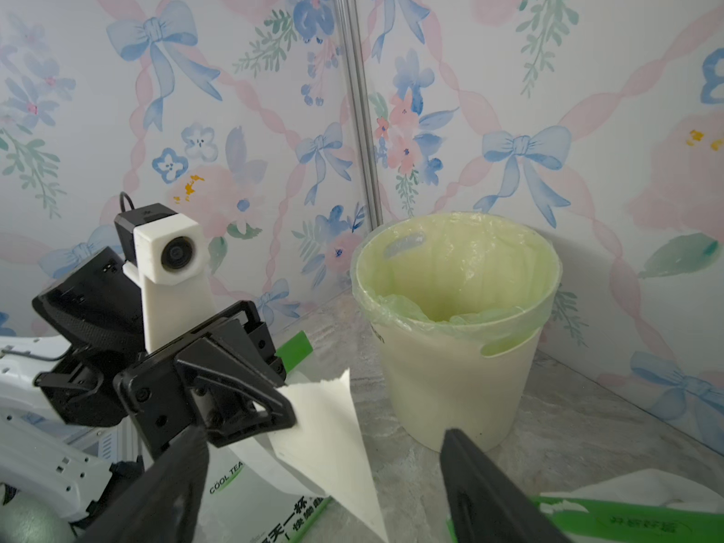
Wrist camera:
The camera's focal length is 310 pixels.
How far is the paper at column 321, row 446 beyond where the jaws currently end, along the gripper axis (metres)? 0.038
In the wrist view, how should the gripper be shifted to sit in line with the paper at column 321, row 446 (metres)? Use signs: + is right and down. [-0.006, +0.056]
